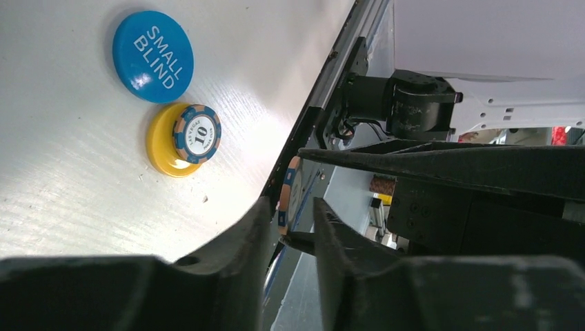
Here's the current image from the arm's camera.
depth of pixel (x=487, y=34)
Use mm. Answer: Approximately 603mm.
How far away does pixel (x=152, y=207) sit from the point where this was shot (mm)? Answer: Approximately 192mm.
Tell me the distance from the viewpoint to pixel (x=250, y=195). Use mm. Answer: Approximately 294mm.
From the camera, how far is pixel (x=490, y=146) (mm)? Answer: Approximately 141mm.
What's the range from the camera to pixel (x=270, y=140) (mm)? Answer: Approximately 304mm.
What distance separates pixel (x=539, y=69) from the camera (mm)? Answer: Approximately 615mm.
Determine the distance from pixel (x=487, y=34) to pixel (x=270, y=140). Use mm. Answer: Approximately 573mm.
